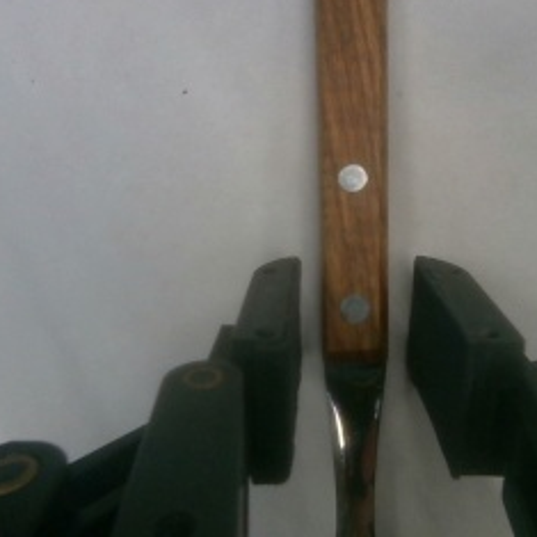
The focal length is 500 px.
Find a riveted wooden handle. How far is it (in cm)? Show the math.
Pixel: (353, 126)
Edge pixels: (323, 262), (387, 262)
Apparent size = 387 - 323 = 64 px
Physical size ≈ 1.3 cm
Distance from the camera = focal length * physical size / apparent size = 500 * 1.3 / 64 = 10.2 cm
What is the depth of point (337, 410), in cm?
10.3
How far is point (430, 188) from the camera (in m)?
0.113
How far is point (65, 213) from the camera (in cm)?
12.1
